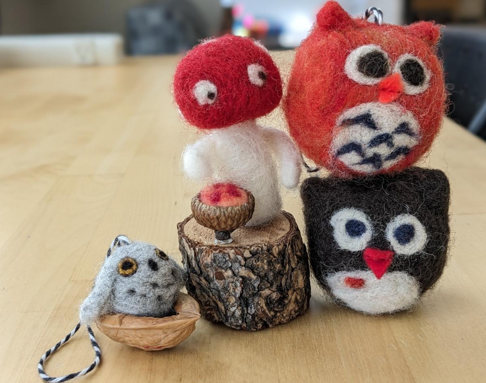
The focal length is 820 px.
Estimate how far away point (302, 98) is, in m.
0.336
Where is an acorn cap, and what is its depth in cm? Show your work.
Location: (222, 213)
Opposite edges: (192, 214), (252, 213)
Apparent size = √((252 − 192)² + (214 − 213)²) = 60 px
Physical size ≈ 2.4 cm
Distance = focal length × physical size / apparent size = 820 × 2.4 / 60 = 32.8 cm
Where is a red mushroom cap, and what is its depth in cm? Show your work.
Location: (226, 82)
Opposite edges: (174, 94), (278, 72)
Apparent size = √((278 − 174)² + (94 − 72)²) = 106 px
Physical size ≈ 4.3 cm
Distance = focal length × physical size / apparent size = 820 × 4.3 / 106 = 33.3 cm
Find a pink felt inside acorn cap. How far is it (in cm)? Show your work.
Location: (223, 195)
Opposite edges: (199, 194), (247, 196)
Apparent size = √((247 − 199)² + (196 − 194)²) = 48 px
Physical size ≈ 1.9 cm
Distance = focal length × physical size / apparent size = 820 × 1.9 / 48 = 32.5 cm
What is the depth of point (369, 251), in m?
0.342
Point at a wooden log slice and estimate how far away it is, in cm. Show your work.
Location: (247, 273)
Opposite edges: (182, 261), (309, 285)
Apparent size = √((309 − 182)² + (285 − 261)²) = 129 px
Physical size ≈ 5.5 cm
Distance = focal length × physical size / apparent size = 820 × 5.5 / 129 = 35.0 cm
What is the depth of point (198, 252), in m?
0.343
